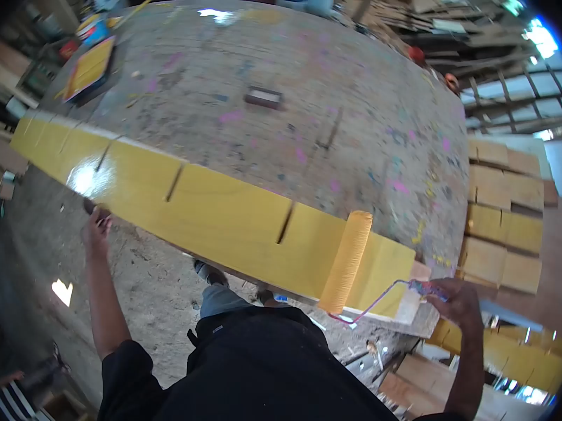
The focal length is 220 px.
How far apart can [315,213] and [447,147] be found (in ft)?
2.33

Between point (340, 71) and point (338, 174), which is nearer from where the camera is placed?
point (338, 174)

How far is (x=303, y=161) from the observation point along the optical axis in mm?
614

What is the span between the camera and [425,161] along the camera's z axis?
665mm

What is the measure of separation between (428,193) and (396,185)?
15.5 cm

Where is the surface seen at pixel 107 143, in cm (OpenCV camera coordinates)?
(-52.7, -21.3, 48.0)

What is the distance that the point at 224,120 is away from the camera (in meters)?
0.61

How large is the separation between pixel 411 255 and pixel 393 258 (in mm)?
63

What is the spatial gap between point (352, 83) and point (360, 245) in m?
0.61

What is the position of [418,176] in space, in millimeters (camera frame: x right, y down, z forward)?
(493, -124, 652)

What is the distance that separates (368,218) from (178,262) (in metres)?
1.28

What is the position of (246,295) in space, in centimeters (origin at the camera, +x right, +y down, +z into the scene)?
(-22.5, 56.4, 134.6)

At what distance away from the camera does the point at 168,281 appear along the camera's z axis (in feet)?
4.20

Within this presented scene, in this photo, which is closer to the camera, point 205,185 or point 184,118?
point 205,185

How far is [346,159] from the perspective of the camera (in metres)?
0.63

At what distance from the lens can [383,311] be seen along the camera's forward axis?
493mm

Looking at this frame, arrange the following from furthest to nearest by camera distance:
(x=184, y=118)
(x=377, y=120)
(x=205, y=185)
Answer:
(x=377, y=120) → (x=184, y=118) → (x=205, y=185)

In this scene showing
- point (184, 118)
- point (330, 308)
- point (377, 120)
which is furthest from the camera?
point (377, 120)

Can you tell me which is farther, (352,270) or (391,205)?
(391,205)

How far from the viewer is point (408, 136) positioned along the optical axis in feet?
2.21

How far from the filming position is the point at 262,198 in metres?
0.49

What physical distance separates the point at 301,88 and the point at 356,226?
502mm

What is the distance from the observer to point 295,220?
50.0 cm
